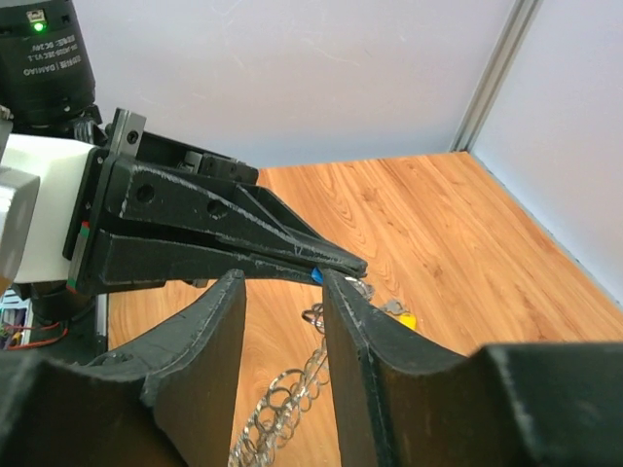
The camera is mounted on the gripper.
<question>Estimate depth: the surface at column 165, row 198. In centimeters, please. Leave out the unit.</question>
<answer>16.7</answer>
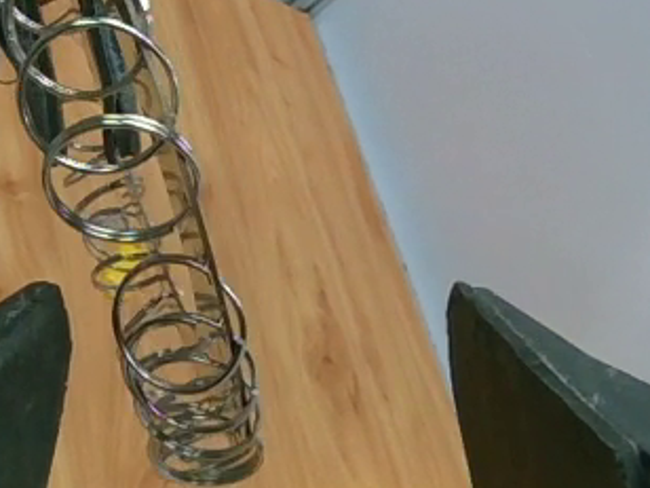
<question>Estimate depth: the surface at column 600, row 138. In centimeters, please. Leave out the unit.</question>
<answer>79.0</answer>
